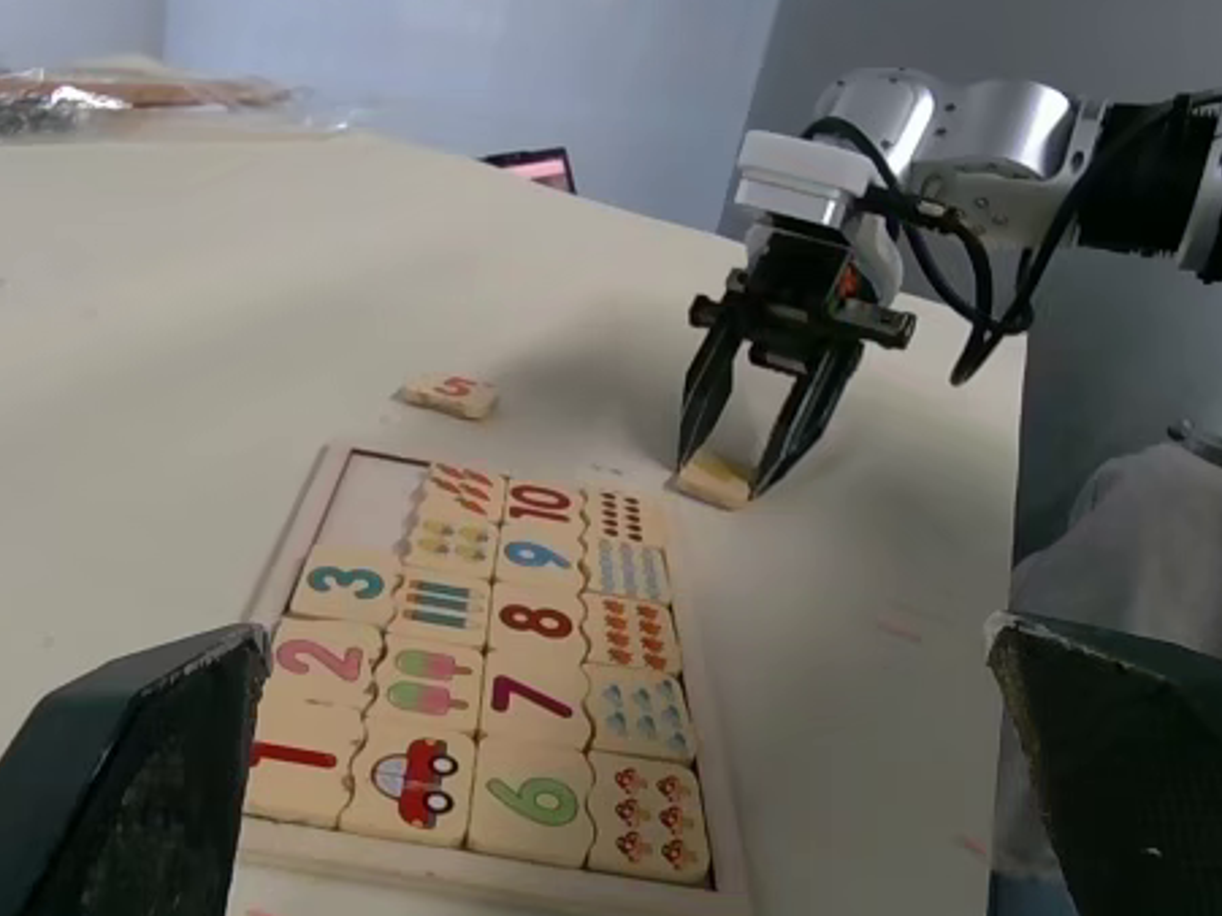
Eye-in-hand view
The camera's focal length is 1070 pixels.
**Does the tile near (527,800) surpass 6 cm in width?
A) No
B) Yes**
A)

